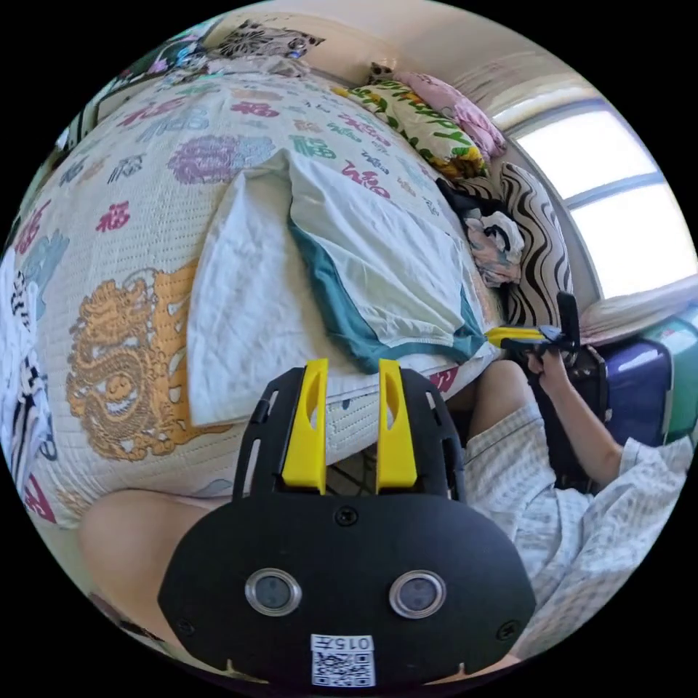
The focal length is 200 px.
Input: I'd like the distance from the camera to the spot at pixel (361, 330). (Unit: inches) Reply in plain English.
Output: The range from the camera to the spot at pixel (361, 330) is 8.7 inches.
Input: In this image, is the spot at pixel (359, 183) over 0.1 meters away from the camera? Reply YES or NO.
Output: YES.
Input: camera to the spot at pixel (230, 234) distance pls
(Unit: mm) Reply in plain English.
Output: From where the picture was taken, the spot at pixel (230, 234) is about 159 millimeters away.
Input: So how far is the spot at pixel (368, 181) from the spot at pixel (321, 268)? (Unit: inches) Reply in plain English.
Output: The estimated distance from the spot at pixel (321, 268) to the spot at pixel (368, 181) is 10.8 inches.
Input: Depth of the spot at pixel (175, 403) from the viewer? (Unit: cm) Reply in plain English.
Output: The spot at pixel (175, 403) appears at a camera distance of 12.3 centimeters.
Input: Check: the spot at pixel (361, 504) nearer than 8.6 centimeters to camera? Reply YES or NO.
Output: YES.
